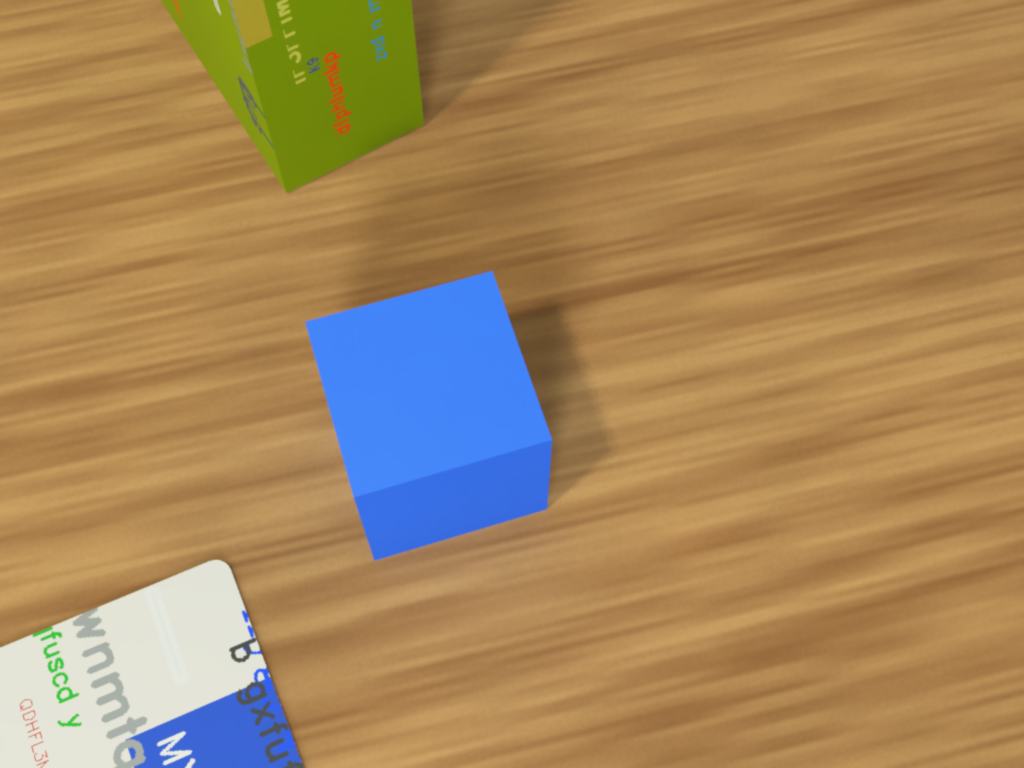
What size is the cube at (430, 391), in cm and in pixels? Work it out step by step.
Physical span ≈ 4.8 cm
Endpoints: (403, 295), (470, 531)
Apparent span = √((470 − 403)² + (531 − 295)²) = 245 px
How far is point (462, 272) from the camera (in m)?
0.272
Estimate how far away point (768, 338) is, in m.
0.265
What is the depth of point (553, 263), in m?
0.272
